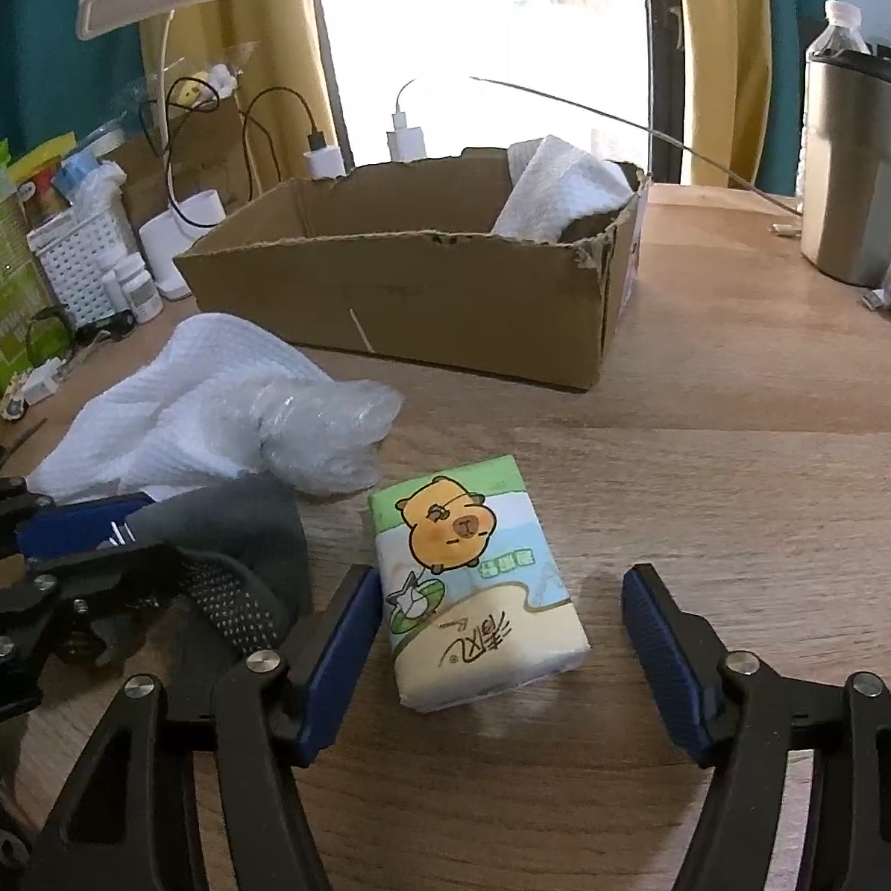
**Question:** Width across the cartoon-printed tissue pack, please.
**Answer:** Looks like 45 mm.

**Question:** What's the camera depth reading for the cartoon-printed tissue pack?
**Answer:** It's about 110 mm away.

